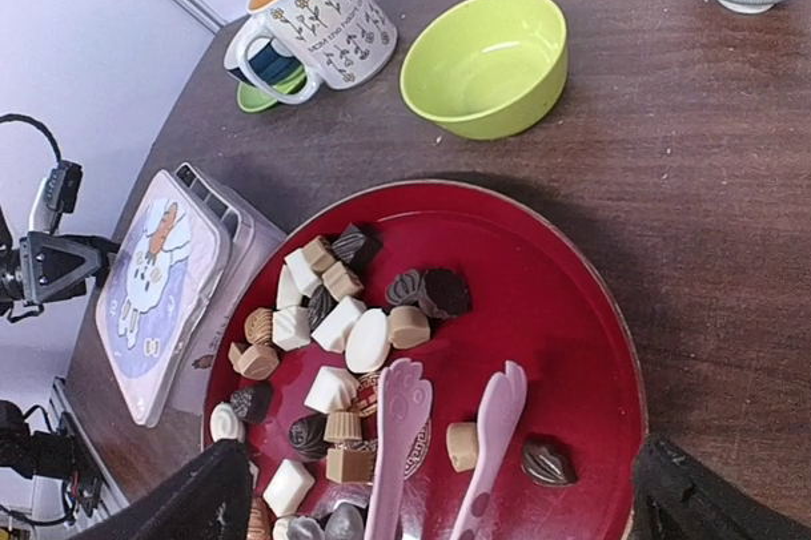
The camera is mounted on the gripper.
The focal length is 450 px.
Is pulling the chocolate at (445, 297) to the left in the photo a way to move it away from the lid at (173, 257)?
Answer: no
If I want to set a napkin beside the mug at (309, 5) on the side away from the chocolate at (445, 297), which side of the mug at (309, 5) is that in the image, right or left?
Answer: left
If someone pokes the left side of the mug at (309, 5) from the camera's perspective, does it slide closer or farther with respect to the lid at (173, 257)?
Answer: farther
